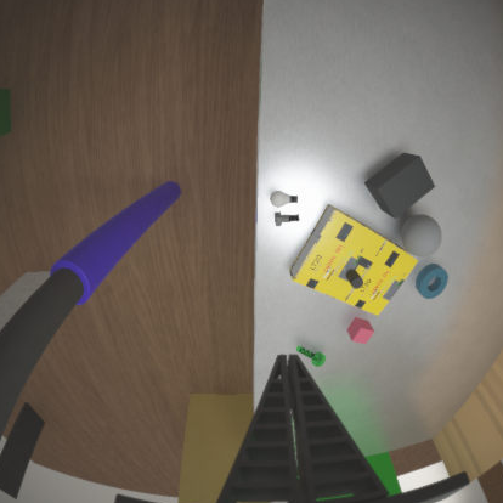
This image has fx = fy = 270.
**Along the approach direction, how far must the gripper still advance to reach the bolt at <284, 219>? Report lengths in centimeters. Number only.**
26.3

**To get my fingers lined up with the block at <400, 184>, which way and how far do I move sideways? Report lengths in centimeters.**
right: 17.3

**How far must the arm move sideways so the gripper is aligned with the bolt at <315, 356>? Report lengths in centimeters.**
right: 8.8

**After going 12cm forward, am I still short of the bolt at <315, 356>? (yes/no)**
Yes.

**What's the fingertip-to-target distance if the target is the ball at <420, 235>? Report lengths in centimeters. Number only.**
31.6

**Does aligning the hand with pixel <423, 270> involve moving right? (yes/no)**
Yes.

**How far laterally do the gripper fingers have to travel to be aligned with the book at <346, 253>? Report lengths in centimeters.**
right: 11.0

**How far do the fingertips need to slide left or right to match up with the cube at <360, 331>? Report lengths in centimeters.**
right: 16.1

